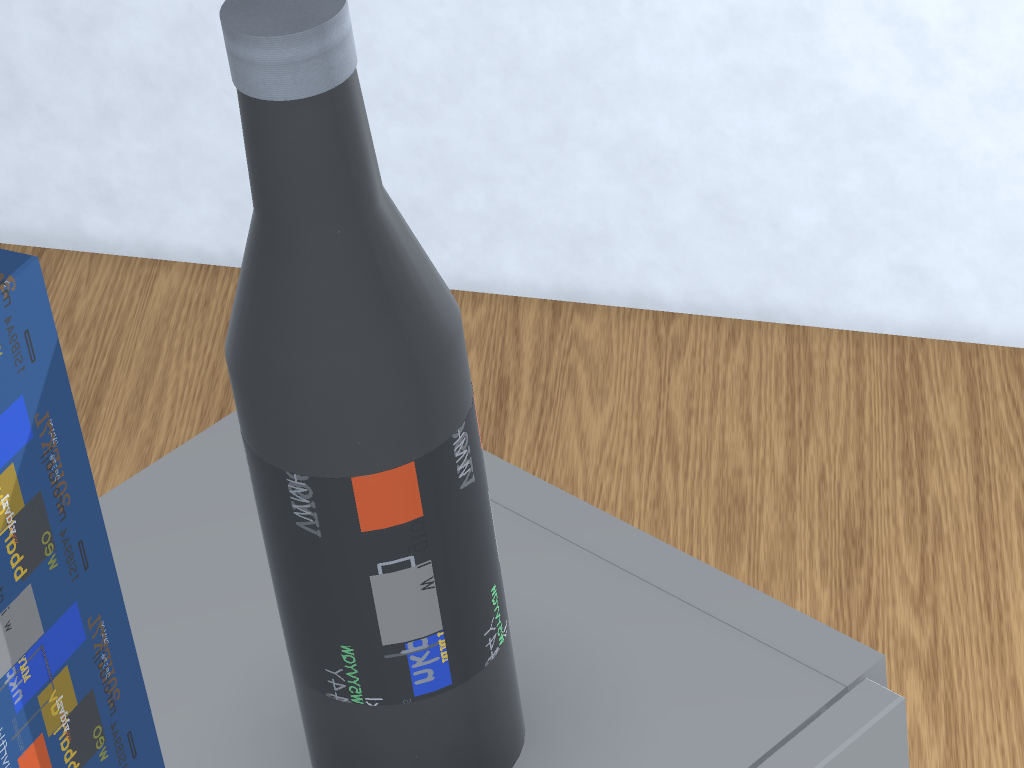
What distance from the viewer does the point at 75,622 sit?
710 millimetres

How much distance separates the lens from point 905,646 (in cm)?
324.7

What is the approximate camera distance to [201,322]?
12.871 ft

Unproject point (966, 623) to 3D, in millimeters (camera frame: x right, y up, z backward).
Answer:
(489, -258, -3265)

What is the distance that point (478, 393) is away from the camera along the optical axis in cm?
372.1

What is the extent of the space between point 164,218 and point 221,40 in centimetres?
31.2

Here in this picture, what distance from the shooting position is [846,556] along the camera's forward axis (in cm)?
338.1

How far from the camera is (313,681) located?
79.9cm

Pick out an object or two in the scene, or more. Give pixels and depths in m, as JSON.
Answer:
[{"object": "bottle", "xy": [360, 424], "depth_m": 0.740}]

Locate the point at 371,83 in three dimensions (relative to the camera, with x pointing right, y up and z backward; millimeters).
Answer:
(-174, 373, -3766)

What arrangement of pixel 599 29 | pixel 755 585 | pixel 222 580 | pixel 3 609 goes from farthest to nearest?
1. pixel 599 29
2. pixel 755 585
3. pixel 222 580
4. pixel 3 609

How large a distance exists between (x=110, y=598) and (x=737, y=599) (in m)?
0.22

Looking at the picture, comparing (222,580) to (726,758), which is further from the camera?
(222,580)

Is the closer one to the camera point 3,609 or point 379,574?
point 3,609

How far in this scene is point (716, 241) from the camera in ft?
12.23

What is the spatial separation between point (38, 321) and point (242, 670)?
222mm

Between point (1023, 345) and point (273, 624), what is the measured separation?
285.9 centimetres

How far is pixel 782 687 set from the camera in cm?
84.0
